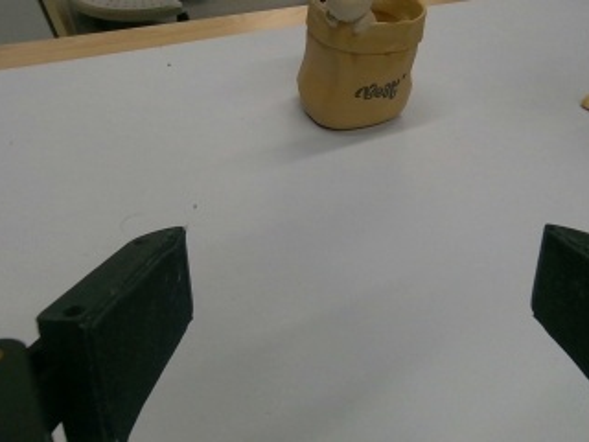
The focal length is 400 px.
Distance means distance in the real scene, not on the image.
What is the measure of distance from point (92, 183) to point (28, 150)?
0.198ft

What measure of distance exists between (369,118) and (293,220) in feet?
0.338

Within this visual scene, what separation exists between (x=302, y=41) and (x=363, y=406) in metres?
0.338

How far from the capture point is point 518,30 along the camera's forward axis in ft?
1.400

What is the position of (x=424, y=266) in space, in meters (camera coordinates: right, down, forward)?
(0.071, 0.025, 0.215)

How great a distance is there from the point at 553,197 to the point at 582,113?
125 mm

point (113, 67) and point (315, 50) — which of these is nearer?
point (315, 50)

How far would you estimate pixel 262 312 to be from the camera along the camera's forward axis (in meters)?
0.197

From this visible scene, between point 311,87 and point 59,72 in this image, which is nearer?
point 311,87

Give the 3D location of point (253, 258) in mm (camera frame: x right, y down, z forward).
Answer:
(-22, 20, 218)

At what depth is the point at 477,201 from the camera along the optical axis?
0.816 ft

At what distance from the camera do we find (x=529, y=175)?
0.871 ft

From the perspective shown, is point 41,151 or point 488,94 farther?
point 488,94

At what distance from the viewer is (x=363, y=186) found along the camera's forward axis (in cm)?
25.6

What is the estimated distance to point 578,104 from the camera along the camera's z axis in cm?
32.9

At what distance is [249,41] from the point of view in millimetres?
386

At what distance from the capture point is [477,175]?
265mm
